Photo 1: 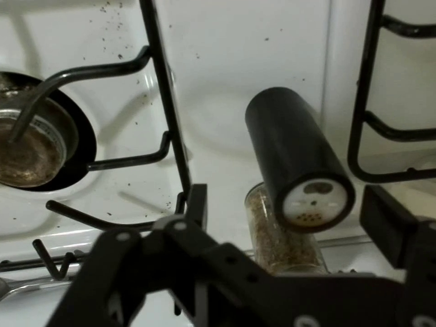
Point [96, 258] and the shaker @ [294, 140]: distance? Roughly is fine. 0.11 m
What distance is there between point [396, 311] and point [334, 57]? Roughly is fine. 0.17 m
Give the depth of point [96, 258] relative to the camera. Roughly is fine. 0.10 m
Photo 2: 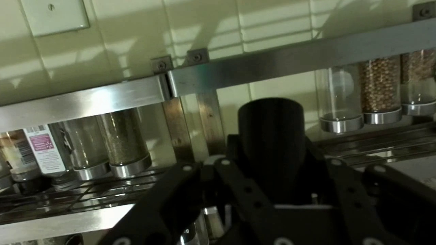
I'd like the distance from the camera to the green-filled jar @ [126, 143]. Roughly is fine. 0.27 m
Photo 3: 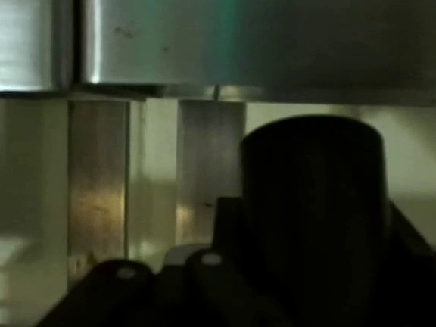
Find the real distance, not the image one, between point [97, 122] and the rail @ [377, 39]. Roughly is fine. 0.13 m
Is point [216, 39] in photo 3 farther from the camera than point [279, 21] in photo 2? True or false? false
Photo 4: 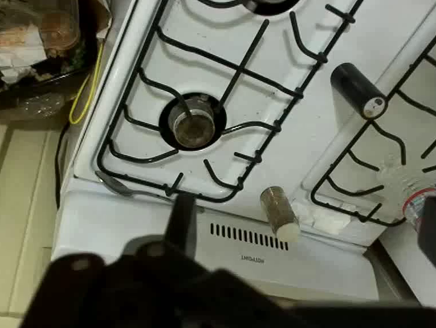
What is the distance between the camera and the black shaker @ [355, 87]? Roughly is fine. 0.55 m
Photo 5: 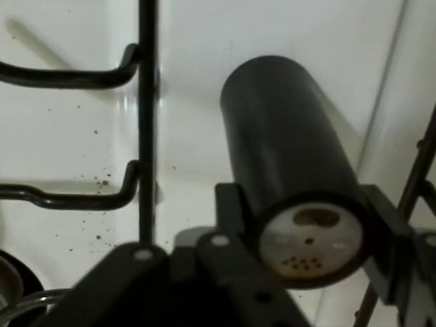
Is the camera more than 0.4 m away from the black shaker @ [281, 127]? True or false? false
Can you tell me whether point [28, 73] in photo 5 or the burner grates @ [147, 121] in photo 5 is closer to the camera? point [28, 73] in photo 5
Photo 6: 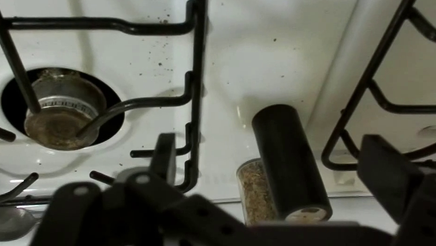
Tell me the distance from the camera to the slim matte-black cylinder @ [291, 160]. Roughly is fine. 0.26 m
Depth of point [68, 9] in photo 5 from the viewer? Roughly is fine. 0.22 m
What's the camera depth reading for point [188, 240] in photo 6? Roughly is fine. 0.09 m
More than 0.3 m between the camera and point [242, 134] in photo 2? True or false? false
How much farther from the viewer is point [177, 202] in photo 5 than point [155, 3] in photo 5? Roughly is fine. 0.04 m
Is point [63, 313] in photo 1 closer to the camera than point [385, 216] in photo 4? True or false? true
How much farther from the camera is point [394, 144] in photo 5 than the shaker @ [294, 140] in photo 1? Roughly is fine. 0.08 m
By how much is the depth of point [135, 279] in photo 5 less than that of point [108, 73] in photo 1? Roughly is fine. 0.07 m
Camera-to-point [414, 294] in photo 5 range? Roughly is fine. 0.12 m
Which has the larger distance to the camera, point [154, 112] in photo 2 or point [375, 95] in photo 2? point [154, 112] in photo 2
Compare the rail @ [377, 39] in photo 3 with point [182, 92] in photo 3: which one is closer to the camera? the rail @ [377, 39] in photo 3
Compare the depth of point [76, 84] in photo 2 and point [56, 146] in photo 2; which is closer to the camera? point [56, 146] in photo 2
